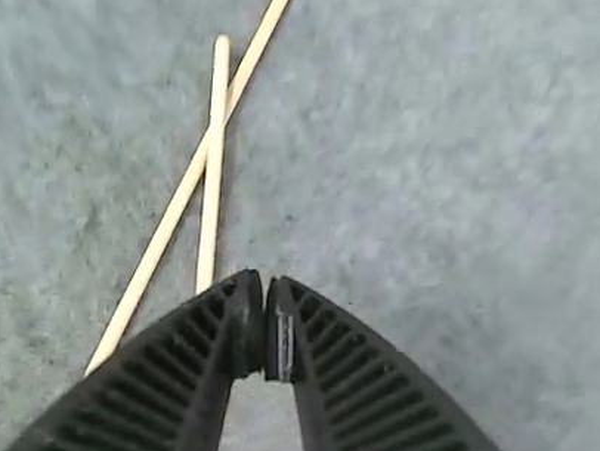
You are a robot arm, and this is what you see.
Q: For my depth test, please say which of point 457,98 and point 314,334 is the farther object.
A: point 457,98
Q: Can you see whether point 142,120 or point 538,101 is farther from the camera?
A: point 538,101
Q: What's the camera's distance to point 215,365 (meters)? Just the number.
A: 0.11
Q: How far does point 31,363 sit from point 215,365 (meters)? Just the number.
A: 0.16
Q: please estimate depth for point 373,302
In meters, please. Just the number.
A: 0.27
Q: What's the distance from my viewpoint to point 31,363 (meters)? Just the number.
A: 0.24
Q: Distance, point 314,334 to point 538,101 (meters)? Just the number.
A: 0.23
